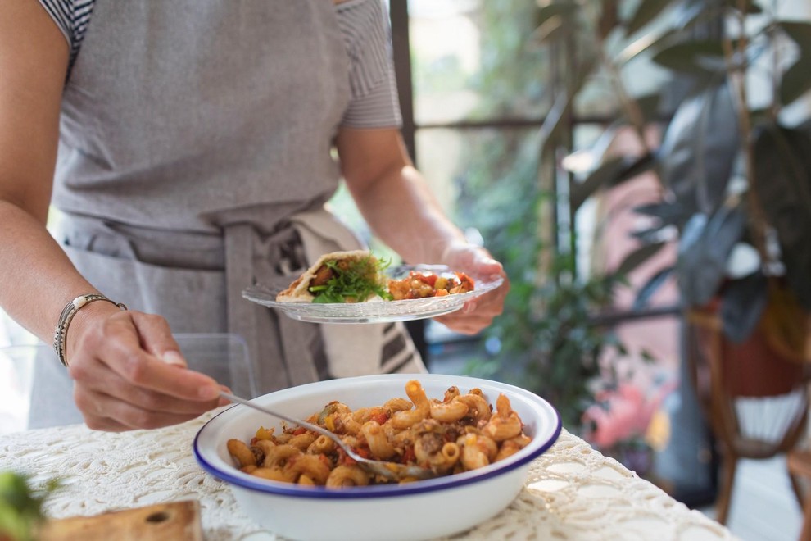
[request] What's the biggest dimension of the glass plate near x=370, y=306? Tell me briefly.
[reply] 212 mm or so.
[request] Please estimate the real-world length of the pasta with meat sauce near x=387, y=438, taking its longest visible dimension. Answer in a sentence.
[reply] It's 207 mm long.
[request] Need the farther of the serving fork and the fresh herb garnish from the camera. Answer in a sentence.
[reply] I'd go with the fresh herb garnish.
[request] depth of the pita bread
Answer in a sentence.
[reply] It's roughly 983 mm from the lens.
